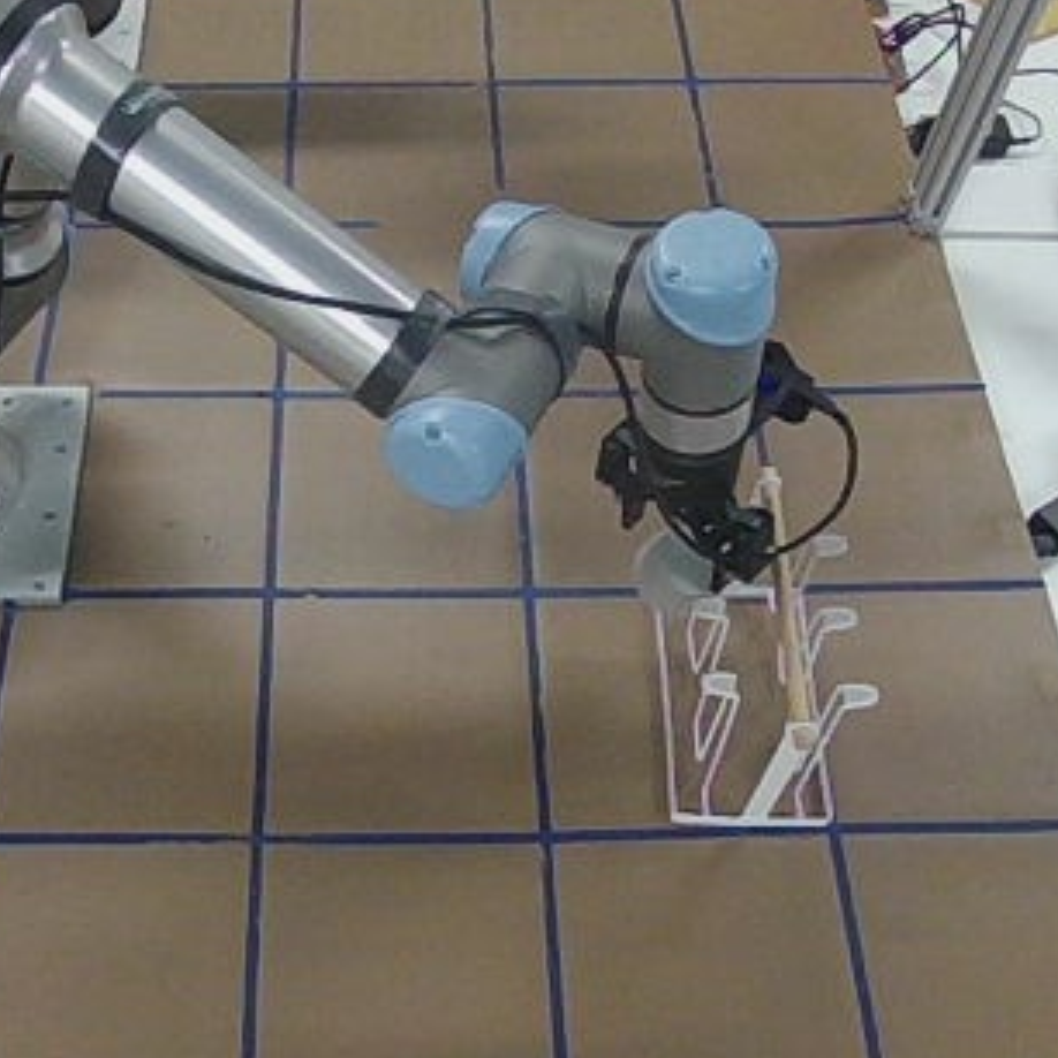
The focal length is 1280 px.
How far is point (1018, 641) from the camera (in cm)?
114.7
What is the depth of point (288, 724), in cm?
111.3
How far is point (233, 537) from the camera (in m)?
1.212
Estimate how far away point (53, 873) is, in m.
1.050
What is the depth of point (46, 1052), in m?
0.977
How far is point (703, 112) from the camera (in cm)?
150.4
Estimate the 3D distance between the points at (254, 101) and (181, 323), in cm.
35.8
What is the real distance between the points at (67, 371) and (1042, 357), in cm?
105.9
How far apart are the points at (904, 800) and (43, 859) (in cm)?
72.0
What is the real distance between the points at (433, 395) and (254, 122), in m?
0.926
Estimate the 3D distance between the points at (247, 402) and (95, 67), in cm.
59.8
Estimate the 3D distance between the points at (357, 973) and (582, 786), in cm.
24.7
